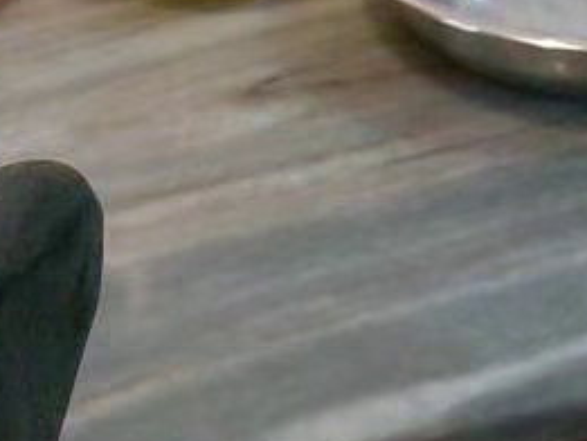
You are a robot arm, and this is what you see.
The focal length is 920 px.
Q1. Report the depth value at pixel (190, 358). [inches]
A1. 7.4 inches

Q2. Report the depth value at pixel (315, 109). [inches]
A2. 9.6 inches

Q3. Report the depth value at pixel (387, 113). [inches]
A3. 9.4 inches

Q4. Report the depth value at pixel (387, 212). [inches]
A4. 8.3 inches

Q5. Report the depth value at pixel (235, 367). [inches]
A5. 7.2 inches

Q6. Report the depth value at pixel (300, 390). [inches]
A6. 7.0 inches

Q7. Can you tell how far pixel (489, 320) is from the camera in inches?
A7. 7.3 inches

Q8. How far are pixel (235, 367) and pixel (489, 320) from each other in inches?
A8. 2.0 inches

